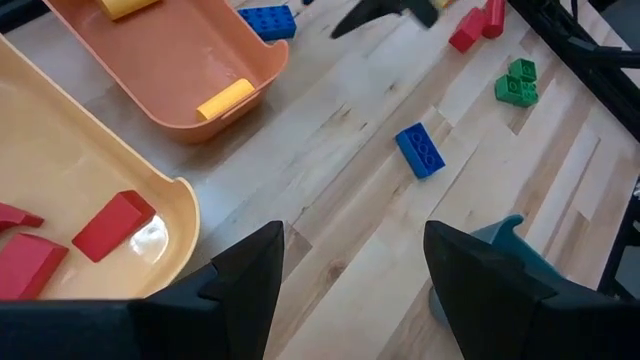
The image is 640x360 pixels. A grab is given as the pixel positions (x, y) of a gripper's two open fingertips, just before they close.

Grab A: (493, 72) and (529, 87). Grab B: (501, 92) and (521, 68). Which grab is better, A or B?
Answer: A

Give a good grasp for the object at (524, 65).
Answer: [[510, 59], [513, 107]]

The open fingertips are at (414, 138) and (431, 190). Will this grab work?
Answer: No

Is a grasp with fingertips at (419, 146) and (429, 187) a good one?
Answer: No

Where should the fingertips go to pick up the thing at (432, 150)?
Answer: [[390, 160], [440, 146]]

